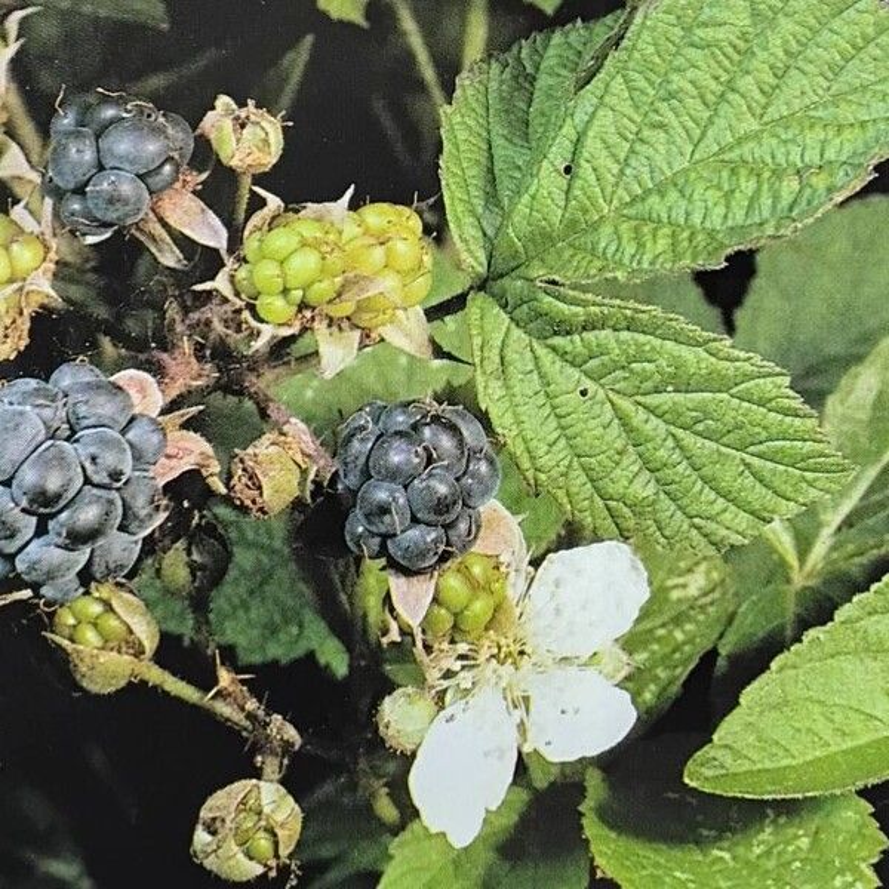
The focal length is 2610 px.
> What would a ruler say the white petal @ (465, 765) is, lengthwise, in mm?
Around 15 mm long.
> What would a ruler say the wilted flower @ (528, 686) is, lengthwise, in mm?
Around 34 mm long.
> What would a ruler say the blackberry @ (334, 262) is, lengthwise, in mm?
Around 18 mm long.
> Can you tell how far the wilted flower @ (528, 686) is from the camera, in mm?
I'd estimate 263 mm.
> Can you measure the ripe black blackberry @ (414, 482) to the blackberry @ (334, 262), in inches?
The distance is about 0.8 in.
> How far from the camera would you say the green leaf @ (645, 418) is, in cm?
About 25.3 cm.
